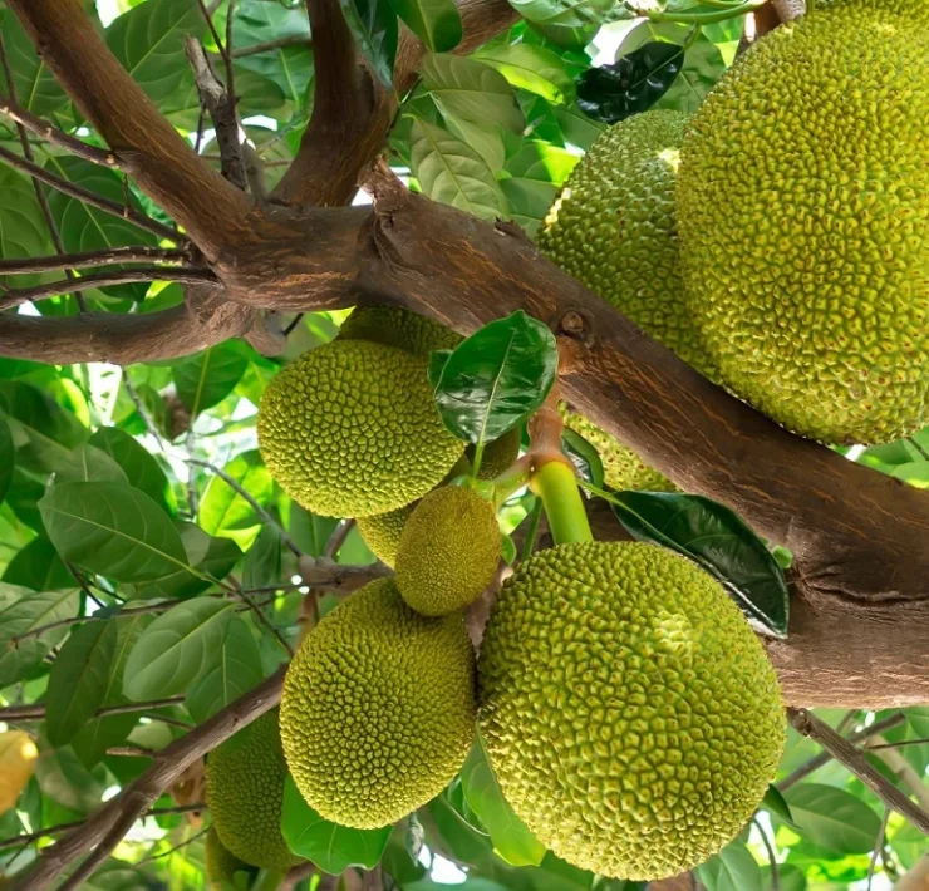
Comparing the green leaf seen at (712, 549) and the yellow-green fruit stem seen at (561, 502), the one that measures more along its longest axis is the green leaf.
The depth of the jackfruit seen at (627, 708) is 110 cm.
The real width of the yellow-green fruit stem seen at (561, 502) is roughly 3 cm.
